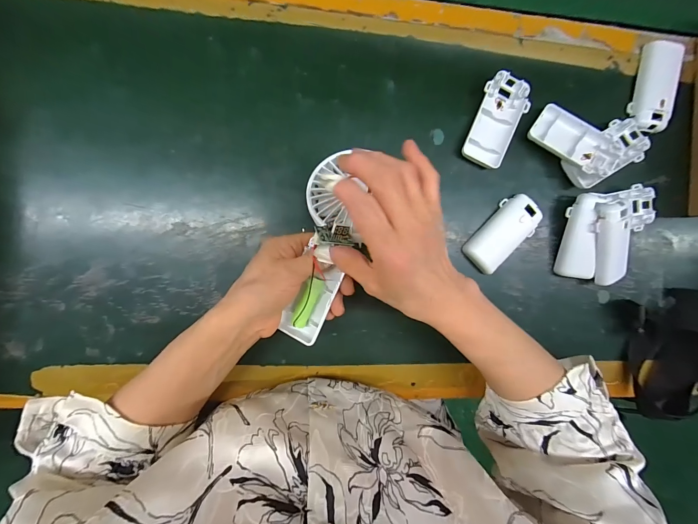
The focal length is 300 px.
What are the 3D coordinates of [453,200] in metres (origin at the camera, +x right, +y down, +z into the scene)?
(0.116, -0.068, 0.334)

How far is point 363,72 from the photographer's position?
12.32 inches

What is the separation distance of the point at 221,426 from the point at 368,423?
0.12 m

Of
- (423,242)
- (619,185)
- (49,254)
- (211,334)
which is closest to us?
(423,242)

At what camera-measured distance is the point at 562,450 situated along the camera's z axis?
242mm

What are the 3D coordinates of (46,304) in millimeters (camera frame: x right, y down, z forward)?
(-297, 42, 302)

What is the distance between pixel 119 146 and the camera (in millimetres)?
302

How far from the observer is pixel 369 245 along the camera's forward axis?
0.654 ft

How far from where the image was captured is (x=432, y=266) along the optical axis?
207 millimetres

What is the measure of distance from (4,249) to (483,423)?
1.645ft

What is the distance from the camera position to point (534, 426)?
0.835 ft

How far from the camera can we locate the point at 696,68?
35.7 cm

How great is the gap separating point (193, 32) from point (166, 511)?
0.39m

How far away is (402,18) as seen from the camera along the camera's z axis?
0.32 metres

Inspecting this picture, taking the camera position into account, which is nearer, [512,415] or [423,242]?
[423,242]

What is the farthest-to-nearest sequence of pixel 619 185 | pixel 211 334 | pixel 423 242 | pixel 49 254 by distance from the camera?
pixel 619 185 > pixel 49 254 > pixel 211 334 > pixel 423 242

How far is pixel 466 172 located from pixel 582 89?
17.2cm

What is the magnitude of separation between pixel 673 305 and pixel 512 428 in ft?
0.93

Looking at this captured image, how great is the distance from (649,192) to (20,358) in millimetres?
692

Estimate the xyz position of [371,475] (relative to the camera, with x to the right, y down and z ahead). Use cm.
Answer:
(1.7, 15.8, 22.4)

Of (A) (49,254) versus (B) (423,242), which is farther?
(A) (49,254)

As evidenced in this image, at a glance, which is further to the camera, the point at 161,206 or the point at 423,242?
the point at 161,206

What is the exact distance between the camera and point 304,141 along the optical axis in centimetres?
31.1
